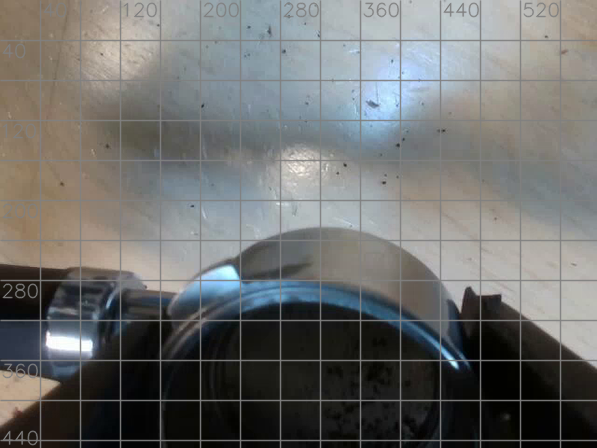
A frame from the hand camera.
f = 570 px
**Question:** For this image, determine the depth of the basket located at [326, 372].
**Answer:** The z-distance from the camera to the basket located at [326, 372] is 4.8 in.

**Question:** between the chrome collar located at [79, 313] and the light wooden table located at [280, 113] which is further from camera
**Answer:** Seen from the camera, of the chrome collar located at [79, 313] and the light wooden table located at [280, 113] the further one is the light wooden table.

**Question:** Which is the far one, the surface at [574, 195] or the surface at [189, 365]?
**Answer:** Of the surface at [574, 195] and the surface at [189, 365], the more distant from the viewpoint is the surface at [574, 195].

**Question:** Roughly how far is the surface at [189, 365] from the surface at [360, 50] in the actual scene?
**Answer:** The distance separating the surface at [189, 365] and the surface at [360, 50] is roughly 6.2 in.

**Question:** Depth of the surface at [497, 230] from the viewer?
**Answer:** The depth at the surface at [497, 230] is 9.1 in.

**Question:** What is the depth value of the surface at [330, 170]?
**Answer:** Along the camera's viewing axis, the surface at [330, 170] is 9.6 in out.

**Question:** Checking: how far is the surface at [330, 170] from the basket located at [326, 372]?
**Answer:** A string stretched from the surface at [330, 170] to the basket located at [326, 372] would measure 5.3 in.

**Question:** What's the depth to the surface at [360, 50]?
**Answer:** The photo places the surface at [360, 50] at a depth of 8.9 in.

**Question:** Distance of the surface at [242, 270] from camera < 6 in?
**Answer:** Yes.

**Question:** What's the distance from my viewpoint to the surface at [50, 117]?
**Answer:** Measured from the camera, the surface at [50, 117] is 10.9 in away.

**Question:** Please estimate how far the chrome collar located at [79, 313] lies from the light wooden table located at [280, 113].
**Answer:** The chrome collar located at [79, 313] and the light wooden table located at [280, 113] are 5.2 in apart.

